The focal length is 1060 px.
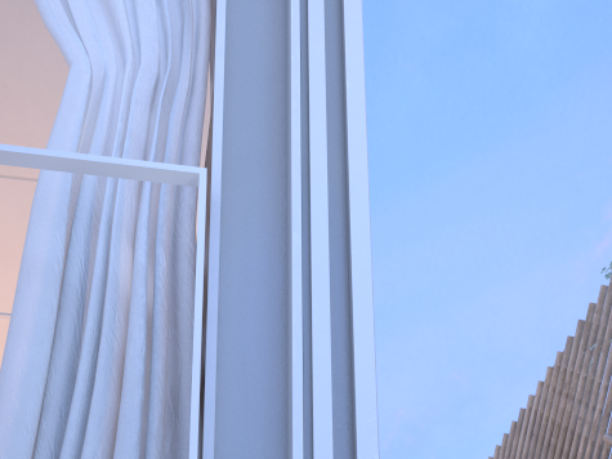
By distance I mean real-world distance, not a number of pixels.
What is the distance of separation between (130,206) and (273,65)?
24 centimetres

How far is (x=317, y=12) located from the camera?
1365 millimetres

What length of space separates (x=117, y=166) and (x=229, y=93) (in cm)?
26

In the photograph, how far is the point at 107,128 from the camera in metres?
1.39

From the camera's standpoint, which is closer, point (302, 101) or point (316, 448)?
point (316, 448)

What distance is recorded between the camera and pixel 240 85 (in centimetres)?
138

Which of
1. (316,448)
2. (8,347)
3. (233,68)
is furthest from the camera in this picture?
(233,68)

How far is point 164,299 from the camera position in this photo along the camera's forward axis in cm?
122

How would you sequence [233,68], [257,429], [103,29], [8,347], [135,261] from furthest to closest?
1. [103,29]
2. [233,68]
3. [135,261]
4. [8,347]
5. [257,429]

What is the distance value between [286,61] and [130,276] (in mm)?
324

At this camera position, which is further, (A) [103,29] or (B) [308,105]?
(A) [103,29]

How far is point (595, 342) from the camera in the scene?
4.58 m

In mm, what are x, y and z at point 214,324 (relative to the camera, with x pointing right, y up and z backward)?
(-87, -84, -1056)

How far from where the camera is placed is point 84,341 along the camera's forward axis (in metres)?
1.16

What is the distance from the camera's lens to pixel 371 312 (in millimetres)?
1088

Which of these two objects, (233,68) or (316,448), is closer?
(316,448)

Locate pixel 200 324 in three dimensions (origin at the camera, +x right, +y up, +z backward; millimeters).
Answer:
(-96, -82, -1018)

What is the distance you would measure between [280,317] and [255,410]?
0.39ft

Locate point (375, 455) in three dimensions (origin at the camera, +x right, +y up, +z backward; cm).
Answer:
(6, -19, -97)

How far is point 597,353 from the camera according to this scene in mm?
4561

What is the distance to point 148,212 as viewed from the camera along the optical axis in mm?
1273

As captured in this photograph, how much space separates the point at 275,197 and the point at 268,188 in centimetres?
1

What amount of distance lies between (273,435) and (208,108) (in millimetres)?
2532
